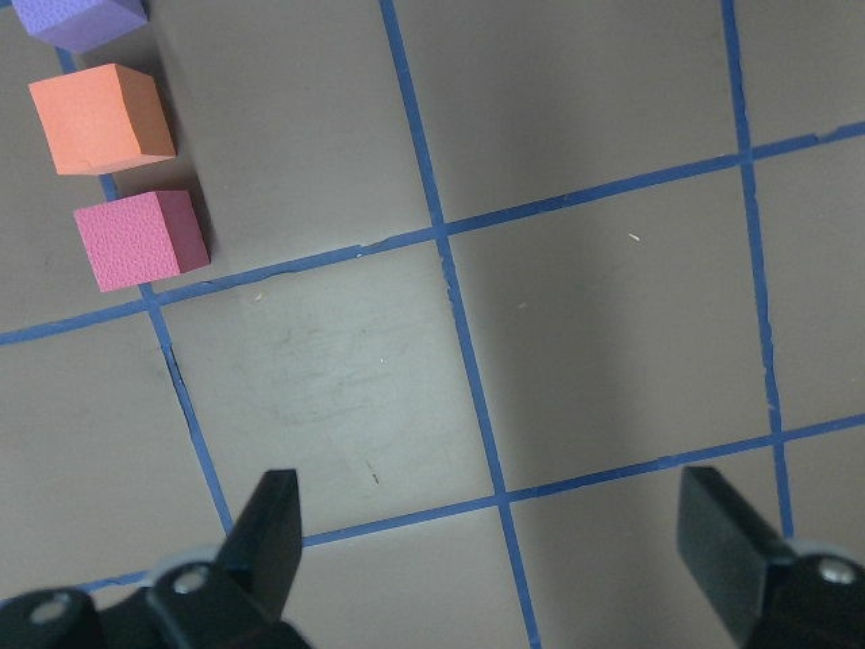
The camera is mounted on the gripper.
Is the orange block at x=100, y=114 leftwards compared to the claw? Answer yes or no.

yes

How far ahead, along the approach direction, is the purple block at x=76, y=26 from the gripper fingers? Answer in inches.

11.9 in

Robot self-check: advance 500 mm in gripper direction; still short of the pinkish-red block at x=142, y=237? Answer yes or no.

no

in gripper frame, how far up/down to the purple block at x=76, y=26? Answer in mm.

up 179 mm

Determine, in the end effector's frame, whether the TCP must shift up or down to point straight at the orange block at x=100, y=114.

up

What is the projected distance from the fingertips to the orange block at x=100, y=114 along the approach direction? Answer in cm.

28.8 cm

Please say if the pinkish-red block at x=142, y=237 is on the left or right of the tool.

left

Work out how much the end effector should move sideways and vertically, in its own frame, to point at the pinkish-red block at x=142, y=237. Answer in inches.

left 9.1 in, up 1.5 in

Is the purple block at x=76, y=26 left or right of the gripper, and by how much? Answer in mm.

left 266 mm

